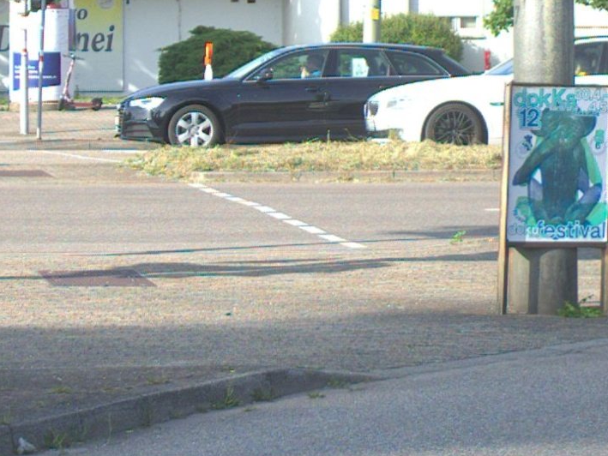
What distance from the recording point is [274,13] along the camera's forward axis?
253 ft

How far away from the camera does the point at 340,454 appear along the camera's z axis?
10.9 m

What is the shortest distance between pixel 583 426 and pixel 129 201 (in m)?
14.5

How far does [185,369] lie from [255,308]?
3.34m

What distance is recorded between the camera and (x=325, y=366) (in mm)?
13672

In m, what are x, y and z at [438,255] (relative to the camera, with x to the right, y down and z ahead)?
(0.95, 0.19, 20.86)

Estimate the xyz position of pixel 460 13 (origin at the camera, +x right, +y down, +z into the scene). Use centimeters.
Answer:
(381, -519, 7143)

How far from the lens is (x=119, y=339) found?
14.6 m

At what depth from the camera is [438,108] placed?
3437 centimetres

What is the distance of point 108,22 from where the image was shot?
3002 inches

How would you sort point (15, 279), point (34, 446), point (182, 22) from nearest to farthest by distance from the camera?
point (34, 446)
point (15, 279)
point (182, 22)

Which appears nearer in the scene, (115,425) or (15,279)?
(115,425)

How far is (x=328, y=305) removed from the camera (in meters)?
16.6

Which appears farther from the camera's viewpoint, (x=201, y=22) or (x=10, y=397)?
(x=201, y=22)

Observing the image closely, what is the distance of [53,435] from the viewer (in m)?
10.7

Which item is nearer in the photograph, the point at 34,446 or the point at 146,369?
the point at 34,446

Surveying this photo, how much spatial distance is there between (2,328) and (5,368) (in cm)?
199

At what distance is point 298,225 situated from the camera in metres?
23.8

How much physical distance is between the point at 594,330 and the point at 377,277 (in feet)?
10.5

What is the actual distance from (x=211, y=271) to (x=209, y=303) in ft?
8.17

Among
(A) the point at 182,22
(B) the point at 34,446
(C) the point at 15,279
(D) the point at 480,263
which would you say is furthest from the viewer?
(A) the point at 182,22

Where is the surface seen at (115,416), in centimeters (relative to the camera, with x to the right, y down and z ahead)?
(-72, 71, 1116)

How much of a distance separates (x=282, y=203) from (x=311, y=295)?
8380mm
